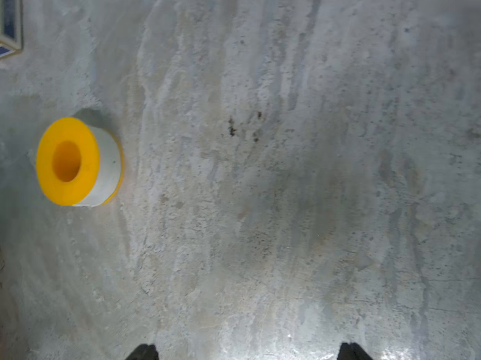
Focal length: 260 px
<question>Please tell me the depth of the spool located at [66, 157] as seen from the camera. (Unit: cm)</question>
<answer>18.4</answer>
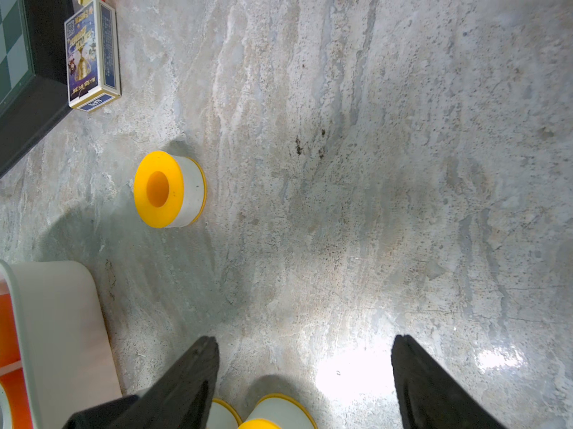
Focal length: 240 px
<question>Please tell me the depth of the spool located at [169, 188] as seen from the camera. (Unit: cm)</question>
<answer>18.2</answer>
